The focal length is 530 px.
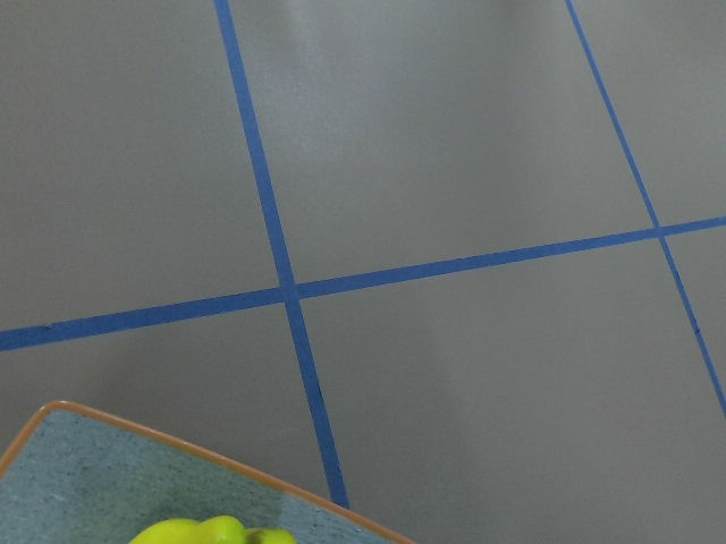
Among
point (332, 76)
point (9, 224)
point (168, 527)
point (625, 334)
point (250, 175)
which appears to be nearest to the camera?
point (168, 527)

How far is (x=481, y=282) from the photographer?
41.2 cm

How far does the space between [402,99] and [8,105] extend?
0.271m

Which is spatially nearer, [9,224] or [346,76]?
[9,224]

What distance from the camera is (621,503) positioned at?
0.413 metres

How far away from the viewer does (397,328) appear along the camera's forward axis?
14.44 inches

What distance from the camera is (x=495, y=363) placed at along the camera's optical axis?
39.6cm

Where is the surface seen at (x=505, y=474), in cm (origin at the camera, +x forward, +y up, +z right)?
(37.3, -14.2, 10.1)

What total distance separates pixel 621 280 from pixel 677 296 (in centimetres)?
7.9

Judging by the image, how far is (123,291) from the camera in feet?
0.966

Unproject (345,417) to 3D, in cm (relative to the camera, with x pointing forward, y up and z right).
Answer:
(33.2, -9.1, -1.1)

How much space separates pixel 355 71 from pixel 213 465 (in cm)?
30.9

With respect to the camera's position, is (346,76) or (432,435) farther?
(346,76)

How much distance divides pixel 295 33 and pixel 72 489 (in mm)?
334

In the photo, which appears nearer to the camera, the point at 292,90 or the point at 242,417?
the point at 242,417

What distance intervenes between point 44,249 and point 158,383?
0.094 m

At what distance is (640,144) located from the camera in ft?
1.848

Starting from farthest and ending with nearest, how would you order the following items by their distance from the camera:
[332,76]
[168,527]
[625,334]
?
[625,334], [332,76], [168,527]

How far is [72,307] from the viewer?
0.921 ft

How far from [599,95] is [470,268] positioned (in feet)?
0.940

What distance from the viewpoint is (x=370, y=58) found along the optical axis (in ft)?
1.394

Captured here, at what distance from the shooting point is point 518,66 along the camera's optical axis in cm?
50.8

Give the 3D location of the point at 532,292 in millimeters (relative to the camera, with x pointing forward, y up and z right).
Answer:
(433, -16, 139)
